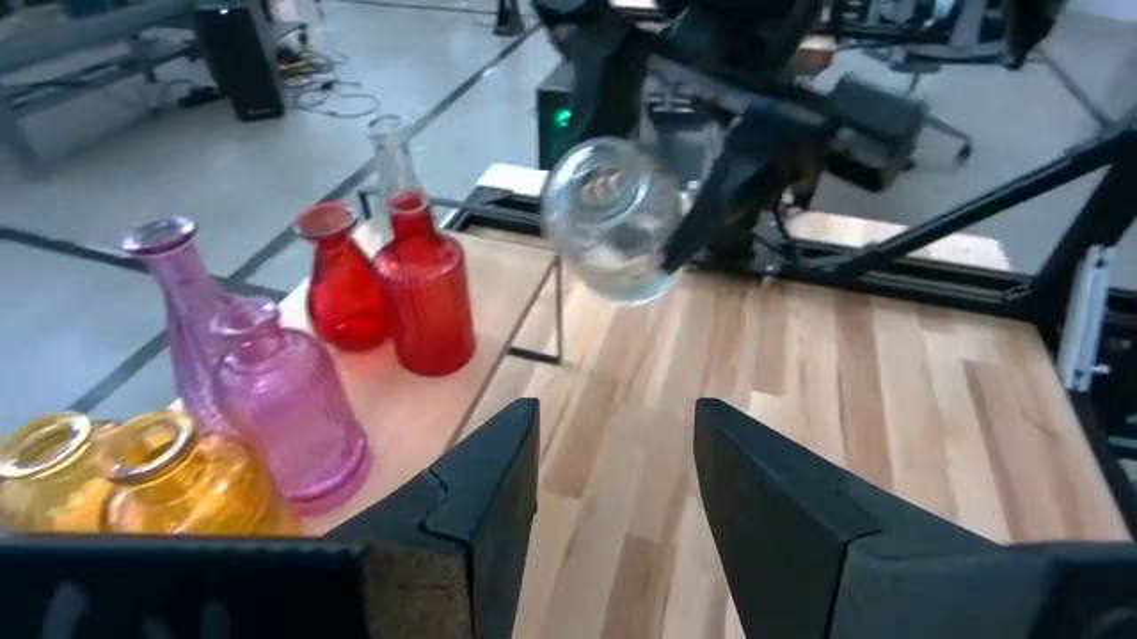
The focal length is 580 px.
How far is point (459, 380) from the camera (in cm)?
41.4
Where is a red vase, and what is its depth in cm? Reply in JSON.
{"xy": [345, 286], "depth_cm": 40.9}
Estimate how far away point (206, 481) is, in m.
0.23
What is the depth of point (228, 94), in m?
3.18
